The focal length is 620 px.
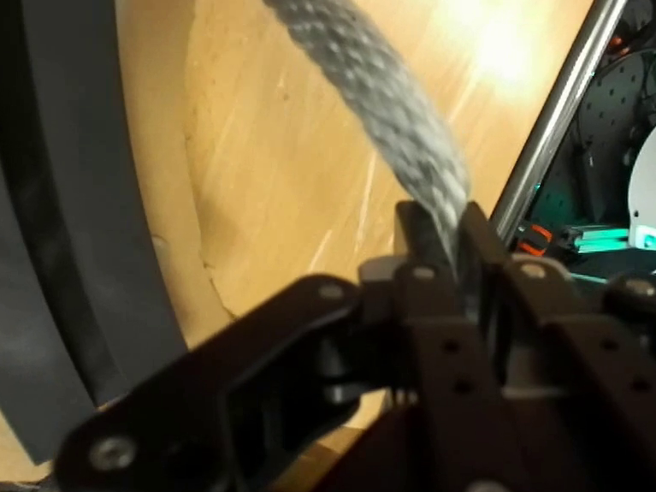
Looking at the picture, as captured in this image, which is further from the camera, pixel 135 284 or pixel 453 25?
pixel 453 25

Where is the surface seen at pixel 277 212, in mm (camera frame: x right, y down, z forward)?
(-25, -17, 315)

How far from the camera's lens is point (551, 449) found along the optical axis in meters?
0.088

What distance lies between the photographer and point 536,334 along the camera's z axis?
0.115 meters

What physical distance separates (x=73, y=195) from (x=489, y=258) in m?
0.130

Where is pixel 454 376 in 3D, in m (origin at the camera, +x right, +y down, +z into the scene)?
(0.019, 0.019, 0.093)

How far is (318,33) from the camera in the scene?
0.156 m

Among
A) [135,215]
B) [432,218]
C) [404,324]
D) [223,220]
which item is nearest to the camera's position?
[404,324]

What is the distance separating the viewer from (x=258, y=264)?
317 millimetres

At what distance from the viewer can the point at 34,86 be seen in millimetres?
186

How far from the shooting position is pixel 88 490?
3.17 inches

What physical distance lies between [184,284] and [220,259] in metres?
0.063

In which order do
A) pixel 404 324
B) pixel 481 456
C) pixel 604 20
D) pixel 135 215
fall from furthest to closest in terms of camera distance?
pixel 604 20
pixel 135 215
pixel 404 324
pixel 481 456

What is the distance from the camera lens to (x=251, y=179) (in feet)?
0.992

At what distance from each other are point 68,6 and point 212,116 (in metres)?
0.104

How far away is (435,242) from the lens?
0.503 feet

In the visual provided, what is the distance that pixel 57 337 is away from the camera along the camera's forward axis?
0.205m

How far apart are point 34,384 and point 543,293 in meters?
0.163

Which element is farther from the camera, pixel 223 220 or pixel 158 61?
pixel 223 220

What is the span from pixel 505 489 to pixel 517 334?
57 mm

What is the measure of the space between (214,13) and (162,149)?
79mm

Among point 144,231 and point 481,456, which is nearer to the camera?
point 481,456

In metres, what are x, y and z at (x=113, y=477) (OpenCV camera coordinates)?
(-0.027, 0.030, 0.082)
